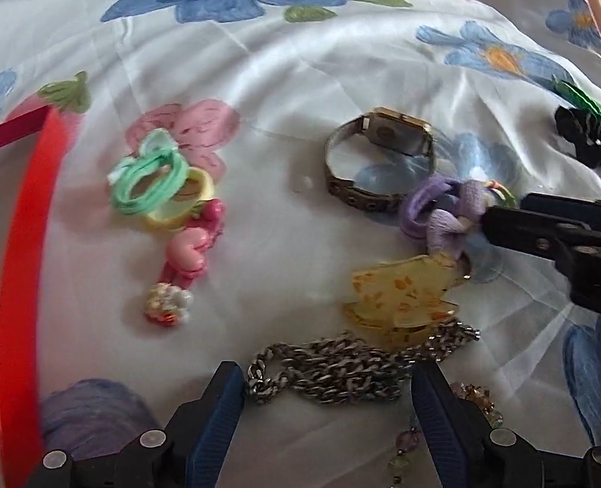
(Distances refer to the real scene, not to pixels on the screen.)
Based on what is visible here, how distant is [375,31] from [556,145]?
176mm

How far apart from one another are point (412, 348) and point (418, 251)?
0.158ft

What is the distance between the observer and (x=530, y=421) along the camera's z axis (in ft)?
0.339

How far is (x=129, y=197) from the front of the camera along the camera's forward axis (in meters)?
0.157

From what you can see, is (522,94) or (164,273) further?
(522,94)

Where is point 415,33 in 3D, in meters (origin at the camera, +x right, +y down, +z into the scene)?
(0.102, -0.201, 0.285)

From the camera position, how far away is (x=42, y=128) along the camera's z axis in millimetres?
140

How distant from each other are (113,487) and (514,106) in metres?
0.303

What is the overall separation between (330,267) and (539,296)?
99mm

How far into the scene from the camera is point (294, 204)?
168 mm

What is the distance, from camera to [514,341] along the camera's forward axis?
12.5cm

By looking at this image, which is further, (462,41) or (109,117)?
(462,41)

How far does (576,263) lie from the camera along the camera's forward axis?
88 millimetres

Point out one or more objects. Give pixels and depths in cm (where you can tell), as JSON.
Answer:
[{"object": "red tray", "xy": [23, 286], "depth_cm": 11.1}, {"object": "gold mesh-band watch", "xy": [379, 163]}, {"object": "floral bedsheet", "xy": [265, 69], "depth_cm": 22.1}, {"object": "pink charm", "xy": [189, 256], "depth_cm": 13.9}, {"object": "silver chain necklace", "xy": [341, 370]}, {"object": "beaded bracelet", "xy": [403, 467]}]

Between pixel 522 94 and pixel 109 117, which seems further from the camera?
pixel 522 94

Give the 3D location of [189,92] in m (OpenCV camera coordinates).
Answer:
(-0.072, -0.098, 0.210)

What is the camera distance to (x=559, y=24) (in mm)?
411

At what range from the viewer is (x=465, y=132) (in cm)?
20.3
